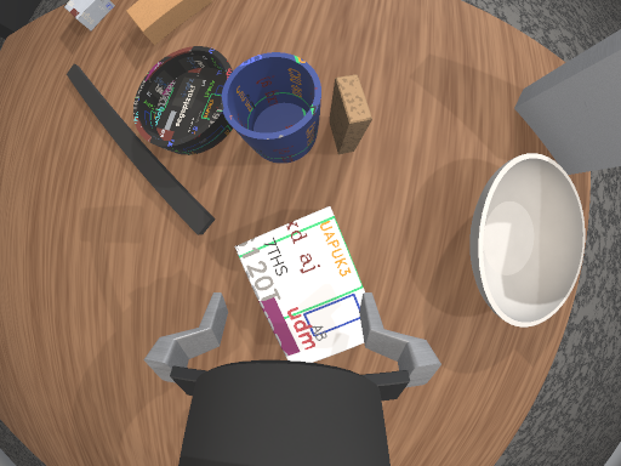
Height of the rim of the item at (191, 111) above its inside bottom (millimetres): 27
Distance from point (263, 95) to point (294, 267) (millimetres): 123
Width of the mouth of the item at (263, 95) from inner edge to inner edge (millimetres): 49
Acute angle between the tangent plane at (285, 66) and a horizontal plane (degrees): 90
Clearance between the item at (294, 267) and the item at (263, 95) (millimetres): 42
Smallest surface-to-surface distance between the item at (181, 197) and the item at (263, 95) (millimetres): 59
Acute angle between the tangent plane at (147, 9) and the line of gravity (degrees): 90
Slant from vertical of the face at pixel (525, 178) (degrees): 43
